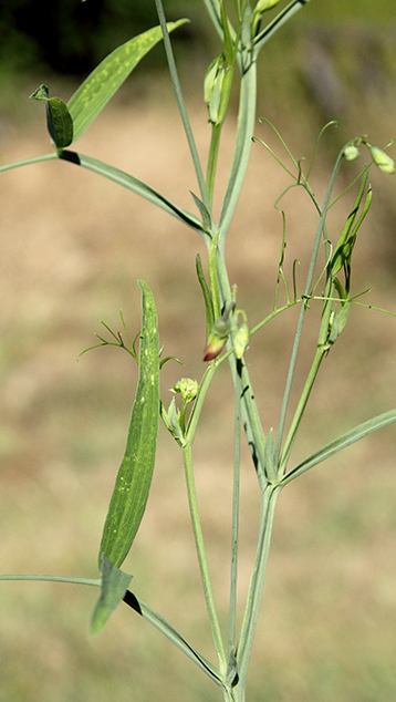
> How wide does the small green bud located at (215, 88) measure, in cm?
Probably around 0.4 cm.
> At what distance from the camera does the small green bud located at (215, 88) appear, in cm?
Roughly 23.3 cm from the viewpoint.
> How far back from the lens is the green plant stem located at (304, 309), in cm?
About 23.6 cm.
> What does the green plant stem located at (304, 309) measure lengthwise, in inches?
Somewhere around 2.9 in.
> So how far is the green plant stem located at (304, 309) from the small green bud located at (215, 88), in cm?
They're about 5.5 cm apart.
